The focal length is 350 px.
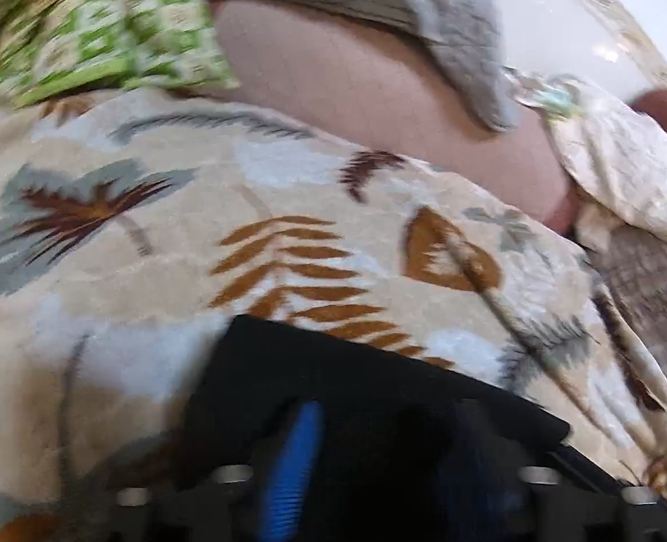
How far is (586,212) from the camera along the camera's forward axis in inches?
21.22

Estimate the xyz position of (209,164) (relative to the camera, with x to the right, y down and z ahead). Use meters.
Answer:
(-0.086, -0.074, 0.225)

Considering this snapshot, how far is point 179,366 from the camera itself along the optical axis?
124 mm

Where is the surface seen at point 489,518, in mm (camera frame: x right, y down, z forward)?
(35, 58, 62)

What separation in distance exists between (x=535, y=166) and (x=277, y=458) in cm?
58.7

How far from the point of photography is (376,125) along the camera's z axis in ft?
1.511

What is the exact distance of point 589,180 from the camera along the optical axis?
49.7 cm

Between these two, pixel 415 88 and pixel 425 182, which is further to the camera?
pixel 415 88

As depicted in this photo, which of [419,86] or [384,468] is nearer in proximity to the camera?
[384,468]

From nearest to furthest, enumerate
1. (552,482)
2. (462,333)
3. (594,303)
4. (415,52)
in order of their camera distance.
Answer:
1. (552,482)
2. (462,333)
3. (594,303)
4. (415,52)

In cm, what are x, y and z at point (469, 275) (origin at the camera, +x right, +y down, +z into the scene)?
(10.6, 0.2, 26.3)

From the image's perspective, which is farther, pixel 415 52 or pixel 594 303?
pixel 415 52

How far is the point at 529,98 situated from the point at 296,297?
1.758 feet

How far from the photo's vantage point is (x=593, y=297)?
346 mm

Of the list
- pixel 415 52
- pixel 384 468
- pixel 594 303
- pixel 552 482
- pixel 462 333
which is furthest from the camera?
pixel 415 52

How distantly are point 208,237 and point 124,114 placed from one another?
174 mm

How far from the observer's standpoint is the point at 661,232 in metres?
0.416

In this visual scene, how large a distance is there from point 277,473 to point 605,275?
580 millimetres

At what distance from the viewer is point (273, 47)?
0.395 m

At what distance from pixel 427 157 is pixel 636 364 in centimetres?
39.4

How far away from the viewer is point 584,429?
0.608 ft

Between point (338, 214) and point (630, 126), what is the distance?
614 mm

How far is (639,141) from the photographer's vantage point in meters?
0.428
